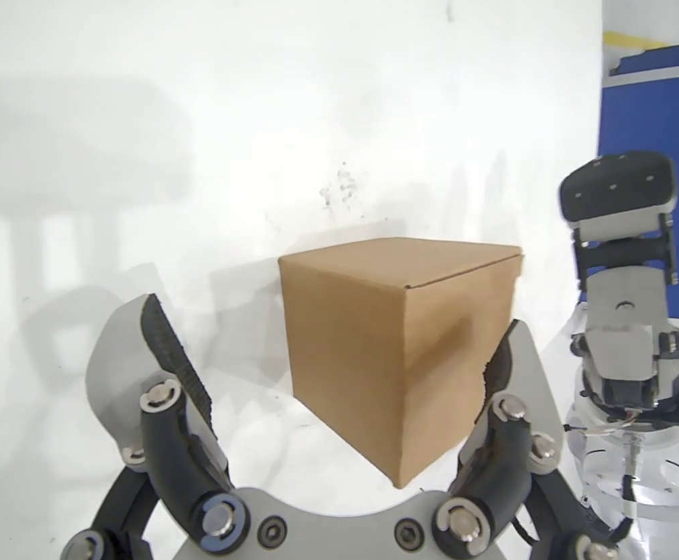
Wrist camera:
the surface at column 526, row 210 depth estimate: 30.9 cm
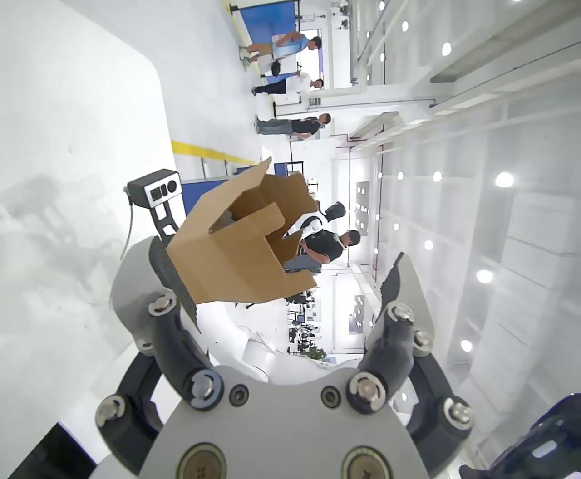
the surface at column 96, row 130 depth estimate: 35.9 cm
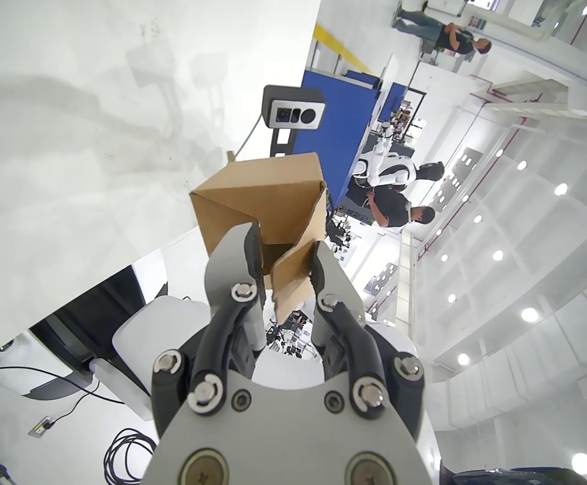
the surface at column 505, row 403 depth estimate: 341.6 cm
